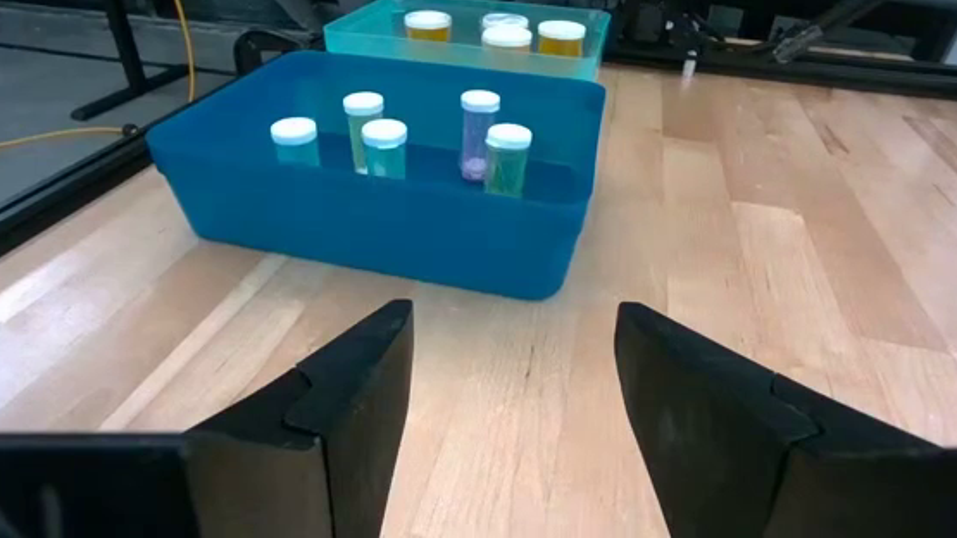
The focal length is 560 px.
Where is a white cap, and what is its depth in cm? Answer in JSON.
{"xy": [293, 131], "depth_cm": 33.8}
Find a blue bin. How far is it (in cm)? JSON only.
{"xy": [419, 228], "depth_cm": 30.0}
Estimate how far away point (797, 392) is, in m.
0.069
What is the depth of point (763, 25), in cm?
87.6
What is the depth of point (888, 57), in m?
0.647
